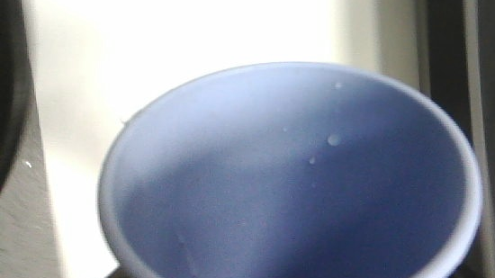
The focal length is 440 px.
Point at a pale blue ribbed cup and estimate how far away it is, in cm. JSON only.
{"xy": [291, 204], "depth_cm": 13.8}
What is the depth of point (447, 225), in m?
0.093
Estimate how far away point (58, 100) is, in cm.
38.4
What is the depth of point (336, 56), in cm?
34.2
